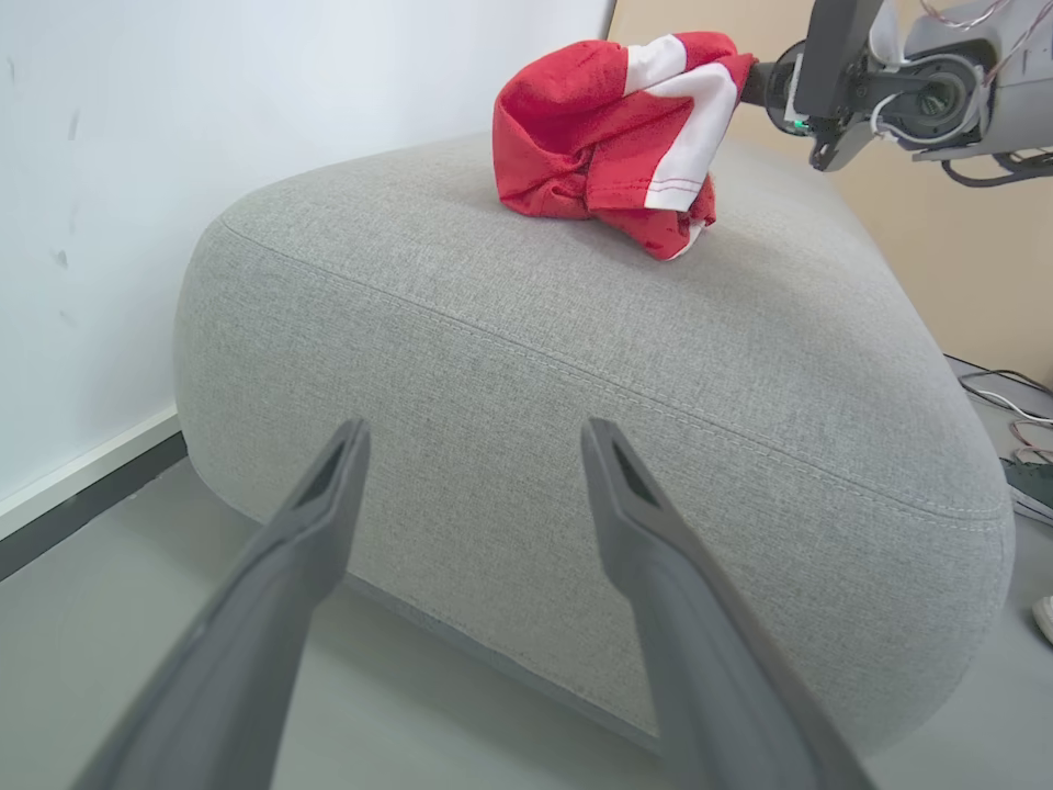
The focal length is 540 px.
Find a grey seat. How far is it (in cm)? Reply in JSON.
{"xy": [538, 363], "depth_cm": 28.8}
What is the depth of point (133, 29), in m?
0.37
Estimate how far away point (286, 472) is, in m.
0.37
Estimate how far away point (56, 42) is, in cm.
33.0
